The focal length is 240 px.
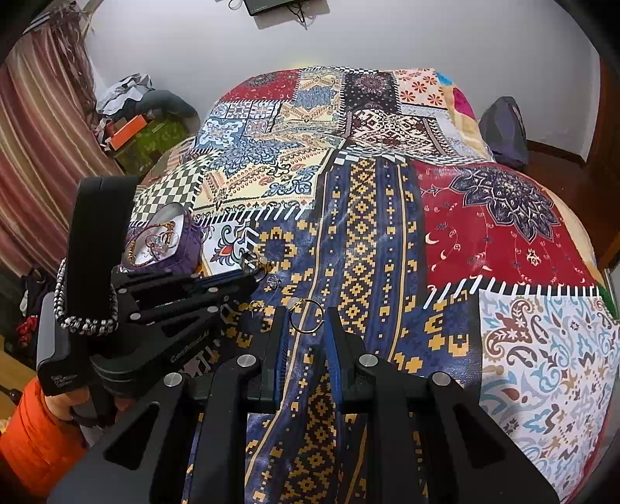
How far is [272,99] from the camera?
572 mm

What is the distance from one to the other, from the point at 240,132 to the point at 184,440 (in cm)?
64.2

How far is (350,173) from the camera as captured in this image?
8.43 inches

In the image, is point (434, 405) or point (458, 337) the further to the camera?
point (458, 337)

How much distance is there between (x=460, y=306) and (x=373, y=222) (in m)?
0.106

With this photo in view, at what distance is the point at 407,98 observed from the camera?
467 mm

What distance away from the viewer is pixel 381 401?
58 millimetres

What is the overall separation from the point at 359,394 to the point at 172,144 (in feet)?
6.138

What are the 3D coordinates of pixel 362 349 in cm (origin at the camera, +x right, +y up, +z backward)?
(2.4, -3.7, -8.8)

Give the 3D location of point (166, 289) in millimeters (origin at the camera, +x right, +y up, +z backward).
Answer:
(-102, -25, -158)

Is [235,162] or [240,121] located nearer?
[235,162]

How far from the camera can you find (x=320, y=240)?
0.203 m

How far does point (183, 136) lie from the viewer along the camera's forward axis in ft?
4.961

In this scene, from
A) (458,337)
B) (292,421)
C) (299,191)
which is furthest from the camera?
(299,191)

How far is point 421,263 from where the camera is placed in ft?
0.498

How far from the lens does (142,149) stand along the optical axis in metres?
1.215

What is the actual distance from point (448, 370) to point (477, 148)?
0.508 m
